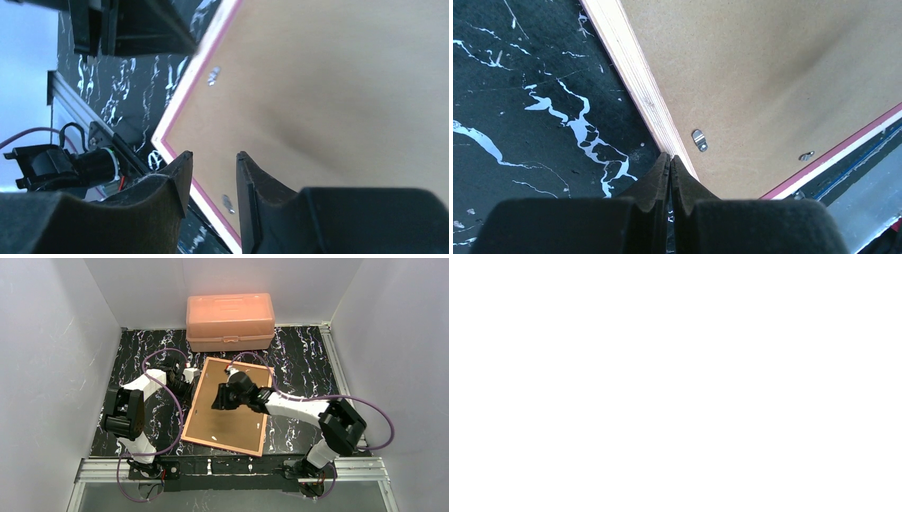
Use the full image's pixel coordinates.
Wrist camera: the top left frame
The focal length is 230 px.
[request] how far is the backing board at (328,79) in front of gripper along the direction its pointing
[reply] 6.8 cm along the approach axis.
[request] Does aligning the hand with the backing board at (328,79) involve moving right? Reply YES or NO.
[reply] YES
